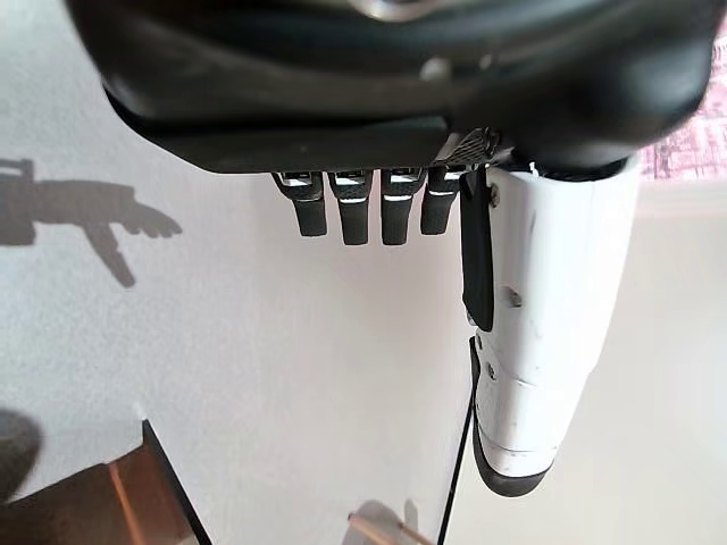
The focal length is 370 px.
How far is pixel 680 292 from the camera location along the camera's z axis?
1331mm

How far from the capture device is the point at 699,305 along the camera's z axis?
1300 millimetres

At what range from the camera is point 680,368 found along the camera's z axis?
123.0 cm

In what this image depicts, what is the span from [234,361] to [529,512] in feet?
3.561

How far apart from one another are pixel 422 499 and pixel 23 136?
136.1 centimetres

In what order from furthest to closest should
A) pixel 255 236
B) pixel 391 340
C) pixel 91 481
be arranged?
pixel 391 340 > pixel 255 236 > pixel 91 481

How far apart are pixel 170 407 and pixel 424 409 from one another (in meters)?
0.852

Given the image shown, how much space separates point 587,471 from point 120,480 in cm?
128.0

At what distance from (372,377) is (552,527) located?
764 millimetres

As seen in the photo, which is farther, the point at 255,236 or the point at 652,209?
the point at 652,209

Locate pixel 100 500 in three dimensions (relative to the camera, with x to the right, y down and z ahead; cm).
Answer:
(-38.6, 33.3, 51.6)

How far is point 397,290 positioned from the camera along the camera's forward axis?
3.615ft

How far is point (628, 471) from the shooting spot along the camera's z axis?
3.750ft

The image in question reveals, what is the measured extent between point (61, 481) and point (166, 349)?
203mm

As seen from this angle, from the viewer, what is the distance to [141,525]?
55.9 cm

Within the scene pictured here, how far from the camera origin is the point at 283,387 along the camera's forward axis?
77.2cm

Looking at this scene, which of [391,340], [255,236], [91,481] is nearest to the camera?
[91,481]

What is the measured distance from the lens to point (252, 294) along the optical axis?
2.329 feet

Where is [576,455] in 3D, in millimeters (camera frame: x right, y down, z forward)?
(661, 625, 1201)

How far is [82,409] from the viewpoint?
0.501 m

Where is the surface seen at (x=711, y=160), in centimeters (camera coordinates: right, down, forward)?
(140.2, -43.2, 152.4)

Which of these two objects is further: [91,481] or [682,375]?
[682,375]

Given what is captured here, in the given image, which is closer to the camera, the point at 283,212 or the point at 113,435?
the point at 113,435
